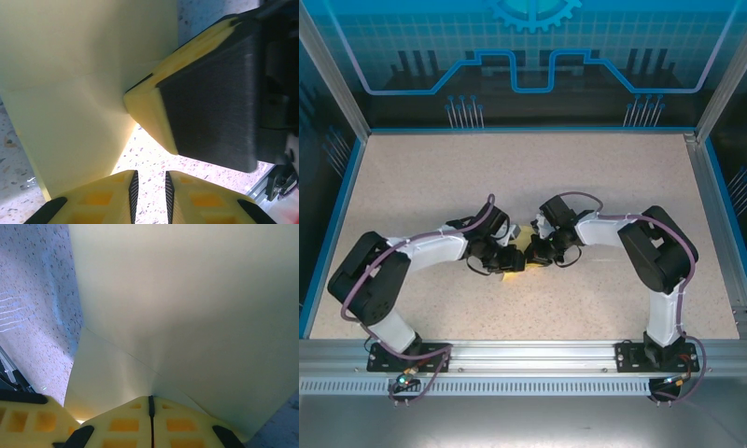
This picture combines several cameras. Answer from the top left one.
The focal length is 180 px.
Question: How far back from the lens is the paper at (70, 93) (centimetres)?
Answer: 8.8

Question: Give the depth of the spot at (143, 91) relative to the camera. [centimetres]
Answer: 7.9

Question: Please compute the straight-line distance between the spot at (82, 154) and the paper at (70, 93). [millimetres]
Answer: 35

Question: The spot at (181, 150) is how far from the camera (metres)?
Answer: 0.082

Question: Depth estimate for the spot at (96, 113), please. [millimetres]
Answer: 99

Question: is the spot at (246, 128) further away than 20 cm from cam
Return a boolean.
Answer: false

